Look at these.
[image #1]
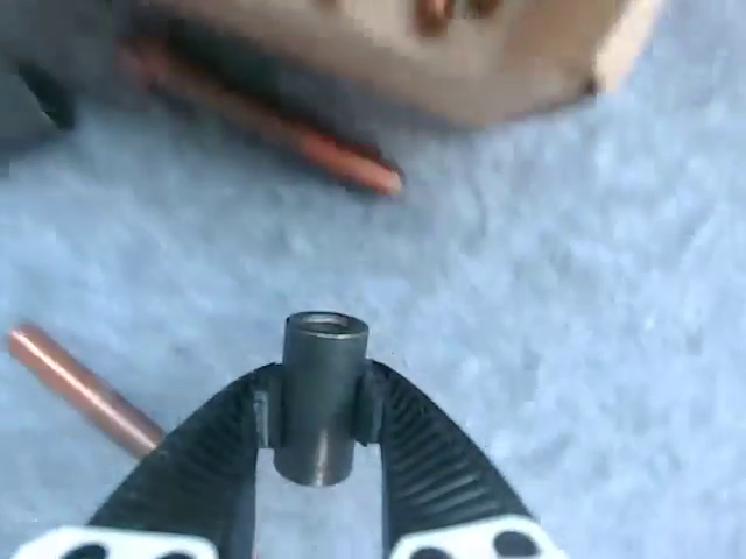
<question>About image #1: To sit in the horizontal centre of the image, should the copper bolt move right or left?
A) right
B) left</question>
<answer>A) right</answer>
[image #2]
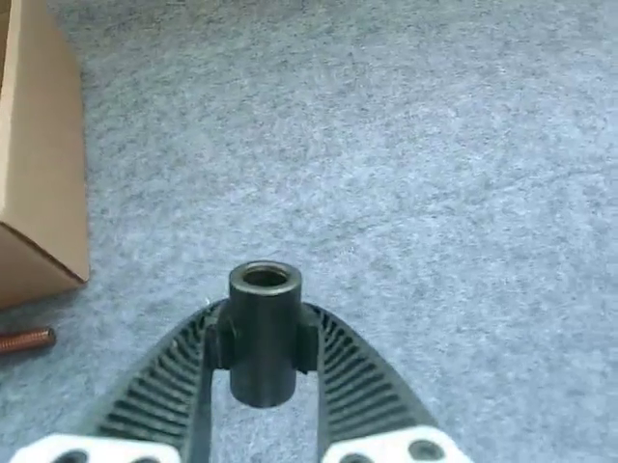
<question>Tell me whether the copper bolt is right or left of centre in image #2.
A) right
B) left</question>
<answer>B) left</answer>
